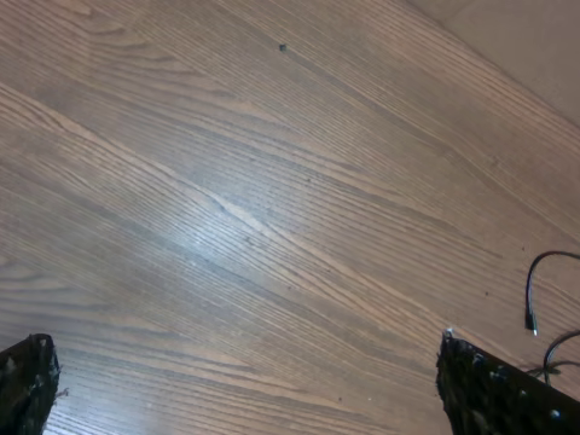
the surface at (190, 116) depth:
45.4 cm.
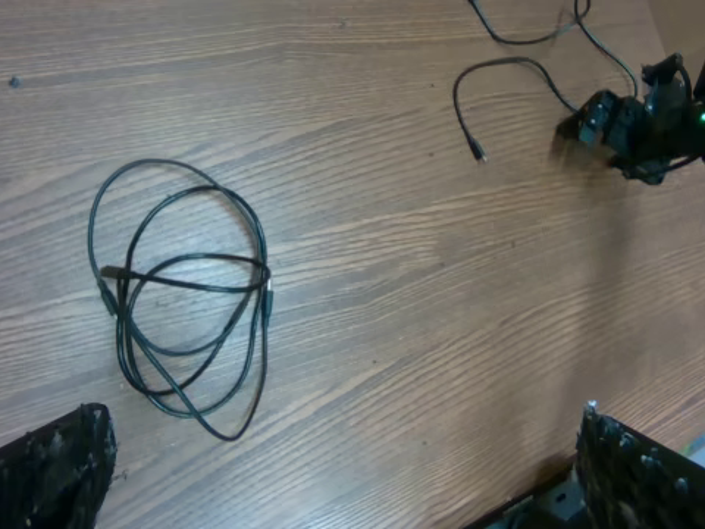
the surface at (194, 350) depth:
46.8 cm.
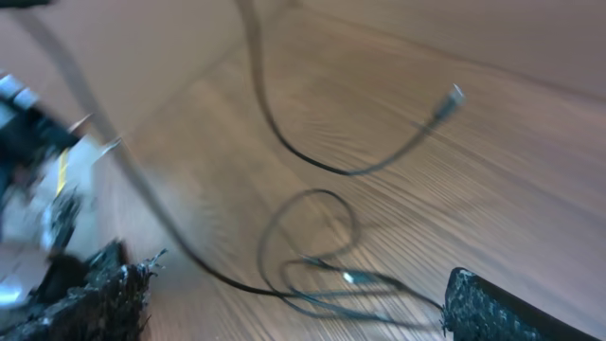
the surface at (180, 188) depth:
68.2 cm.
